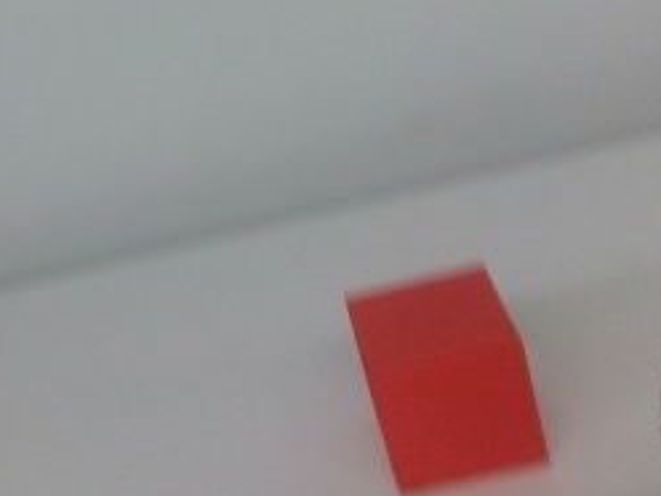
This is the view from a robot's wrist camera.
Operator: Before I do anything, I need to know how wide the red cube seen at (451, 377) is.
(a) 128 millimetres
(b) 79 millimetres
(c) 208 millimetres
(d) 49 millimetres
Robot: d
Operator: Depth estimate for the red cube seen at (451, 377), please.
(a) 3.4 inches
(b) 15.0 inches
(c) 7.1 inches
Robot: b
